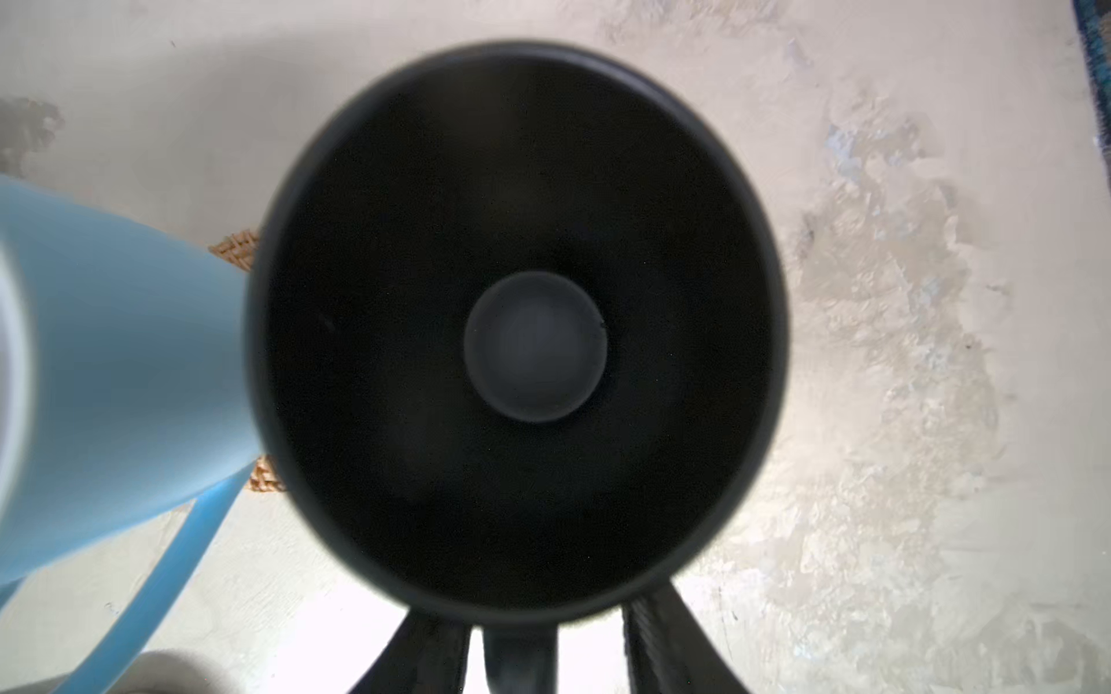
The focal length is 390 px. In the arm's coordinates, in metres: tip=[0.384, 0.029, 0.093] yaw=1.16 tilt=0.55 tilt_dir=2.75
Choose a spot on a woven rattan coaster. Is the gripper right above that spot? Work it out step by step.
Woven rattan coaster: pixel (237, 247)
Going straight down, the gripper lands at: (544, 565)
Gap right in the picture: about -0.133 m
Gap up in the picture: about 0.096 m
Picture right, in the arm's axes = (cos(yaw), sin(yaw)) = (cos(1.16), sin(1.16)) = (0.399, 0.917)
Picture up, in the arm's axes = (-sin(yaw), cos(yaw)) = (-0.917, 0.399)
Move = gap right * picture right + gap up * picture up = -0.133 * (0.399, 0.917) + 0.096 * (-0.917, 0.399) = (-0.141, -0.084) m
New position = tip + move = (0.384, 0.029) + (-0.141, -0.084) = (0.243, -0.055) m
Distance to move = sqrt((-0.141)^2 + (-0.084)^2) = 0.164 m
Lined up (within 0.02 m)? 0.164 >= 0.02, so no
